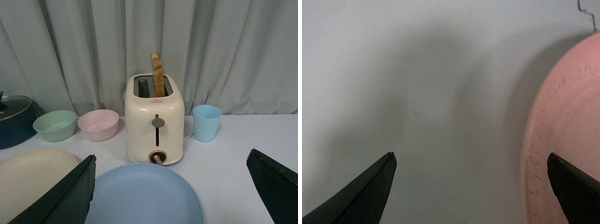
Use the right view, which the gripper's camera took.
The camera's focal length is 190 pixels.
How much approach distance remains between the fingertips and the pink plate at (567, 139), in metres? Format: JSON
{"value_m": 0.018}
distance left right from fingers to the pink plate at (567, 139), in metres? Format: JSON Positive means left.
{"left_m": -0.067}
